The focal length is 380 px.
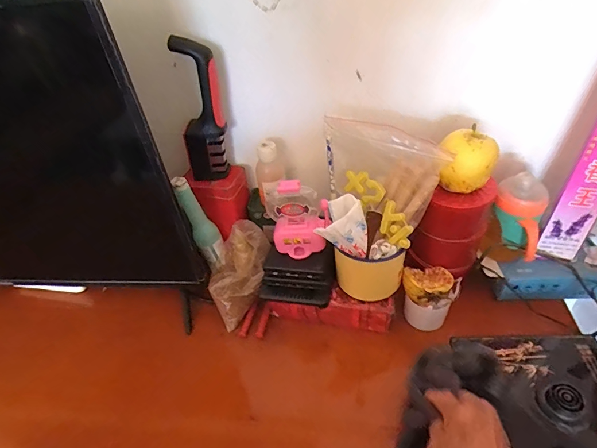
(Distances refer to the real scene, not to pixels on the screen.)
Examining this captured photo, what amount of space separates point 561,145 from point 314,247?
404 millimetres

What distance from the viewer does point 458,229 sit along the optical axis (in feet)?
1.781

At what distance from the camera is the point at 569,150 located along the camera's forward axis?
0.567 m

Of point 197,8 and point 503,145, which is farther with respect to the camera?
point 503,145

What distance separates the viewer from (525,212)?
526 mm

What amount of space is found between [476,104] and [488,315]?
1.108 ft

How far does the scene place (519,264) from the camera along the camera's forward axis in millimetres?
584

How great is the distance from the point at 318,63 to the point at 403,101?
0.470ft

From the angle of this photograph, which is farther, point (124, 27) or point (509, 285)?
point (509, 285)

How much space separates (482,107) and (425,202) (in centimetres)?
22.1

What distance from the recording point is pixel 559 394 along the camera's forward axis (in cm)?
42.9

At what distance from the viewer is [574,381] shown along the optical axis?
59.3cm

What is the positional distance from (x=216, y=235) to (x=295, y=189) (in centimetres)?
18.4

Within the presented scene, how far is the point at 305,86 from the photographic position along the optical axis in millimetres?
572

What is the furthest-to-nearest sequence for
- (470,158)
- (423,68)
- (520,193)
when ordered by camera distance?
(423,68), (520,193), (470,158)

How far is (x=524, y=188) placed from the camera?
0.512m

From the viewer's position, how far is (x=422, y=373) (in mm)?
444

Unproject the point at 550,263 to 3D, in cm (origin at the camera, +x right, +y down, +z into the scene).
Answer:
(38.1, 6.0, 57.6)

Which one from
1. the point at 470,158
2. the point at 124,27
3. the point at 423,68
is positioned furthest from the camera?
the point at 423,68

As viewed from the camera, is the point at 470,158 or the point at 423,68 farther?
the point at 423,68

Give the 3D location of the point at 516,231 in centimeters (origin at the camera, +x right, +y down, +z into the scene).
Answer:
(31.1, 1.0, 54.2)

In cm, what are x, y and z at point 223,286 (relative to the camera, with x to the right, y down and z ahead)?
(-11.8, 9.8, 59.4)

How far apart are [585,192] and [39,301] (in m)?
0.880
